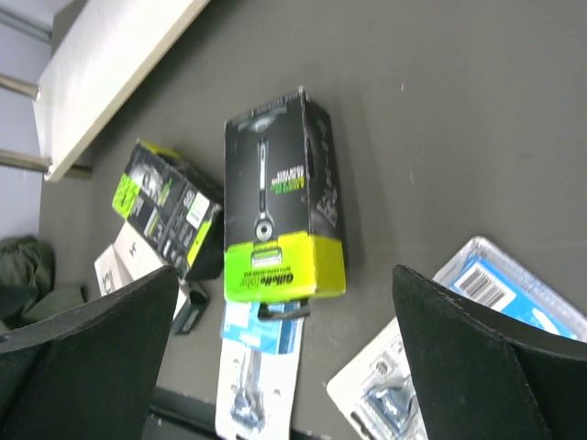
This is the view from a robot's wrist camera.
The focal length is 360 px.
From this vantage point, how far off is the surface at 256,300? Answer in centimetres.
30.9
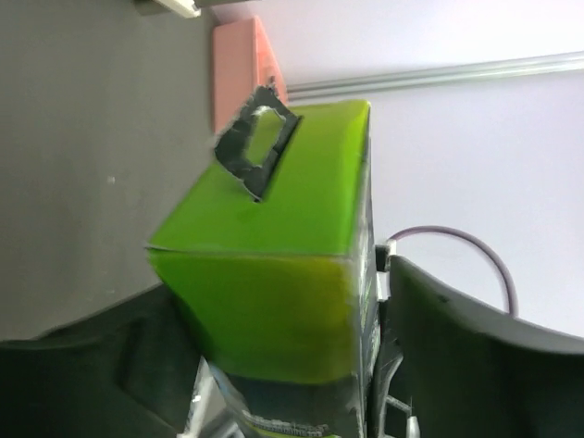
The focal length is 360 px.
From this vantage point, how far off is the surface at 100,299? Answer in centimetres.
32.4
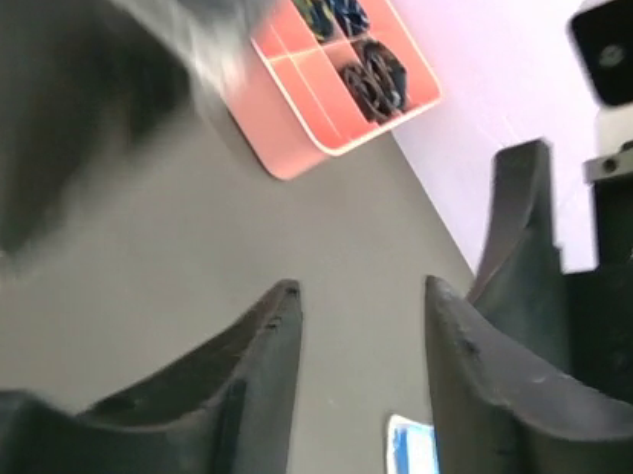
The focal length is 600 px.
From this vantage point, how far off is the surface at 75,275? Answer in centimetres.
45.9
